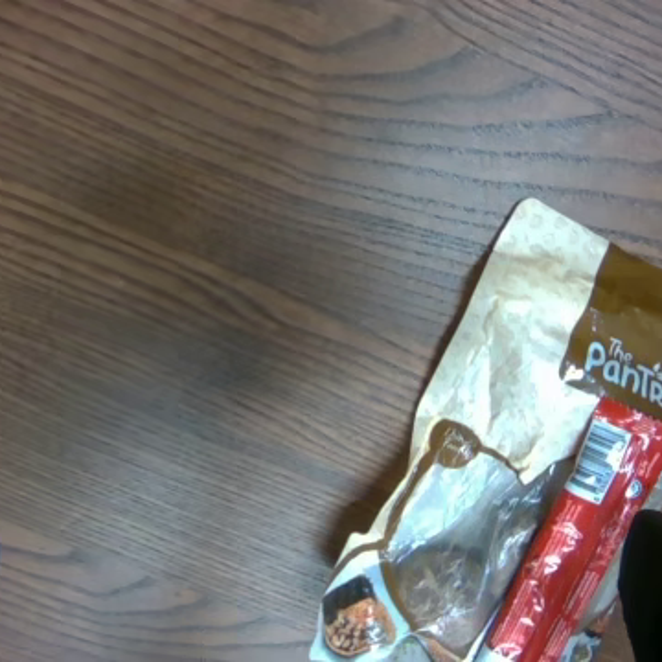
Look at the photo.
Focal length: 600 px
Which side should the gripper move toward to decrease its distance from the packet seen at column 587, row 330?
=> right
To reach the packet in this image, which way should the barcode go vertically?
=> up
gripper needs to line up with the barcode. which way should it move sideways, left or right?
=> right
